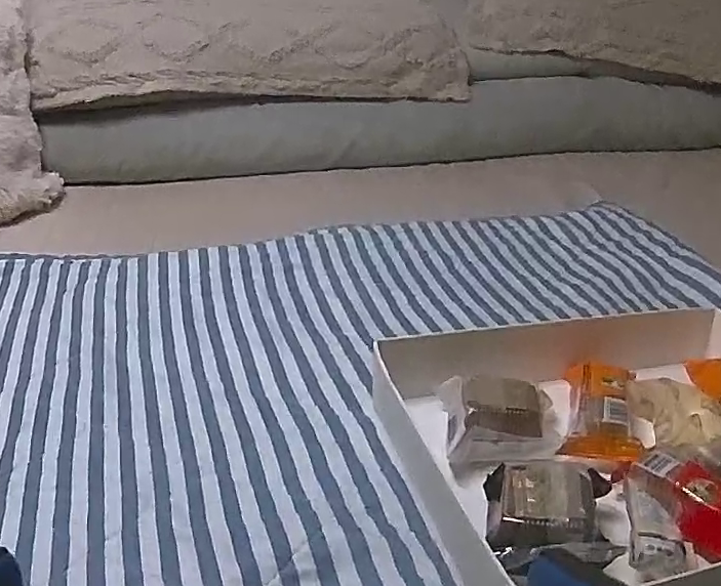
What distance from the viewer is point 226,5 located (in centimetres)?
115.9

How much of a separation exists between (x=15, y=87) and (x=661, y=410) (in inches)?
35.54

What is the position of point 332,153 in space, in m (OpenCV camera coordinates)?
(-0.041, -0.220, 1.191)

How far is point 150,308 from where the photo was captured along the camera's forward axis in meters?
0.710

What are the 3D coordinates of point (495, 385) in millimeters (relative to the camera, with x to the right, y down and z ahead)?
(94, 63, 523)

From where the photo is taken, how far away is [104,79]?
106.6 centimetres

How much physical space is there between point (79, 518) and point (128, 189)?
2.477ft

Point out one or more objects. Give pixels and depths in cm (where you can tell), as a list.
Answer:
- shallow white box (410, 419)
- blue-and-white striped cloth (113, 409): 55.5 cm

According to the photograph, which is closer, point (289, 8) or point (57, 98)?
point (57, 98)

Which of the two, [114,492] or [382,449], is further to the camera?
[382,449]

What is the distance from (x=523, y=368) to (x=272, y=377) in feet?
0.657

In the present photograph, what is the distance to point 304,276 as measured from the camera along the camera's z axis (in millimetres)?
785

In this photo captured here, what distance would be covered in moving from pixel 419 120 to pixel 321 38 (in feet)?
0.672

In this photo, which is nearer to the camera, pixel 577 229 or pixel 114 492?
pixel 114 492

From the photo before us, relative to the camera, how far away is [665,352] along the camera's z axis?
0.629m

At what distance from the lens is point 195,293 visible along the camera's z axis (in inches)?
29.34

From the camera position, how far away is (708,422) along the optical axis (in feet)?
1.646

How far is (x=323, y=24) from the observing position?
46.59 inches
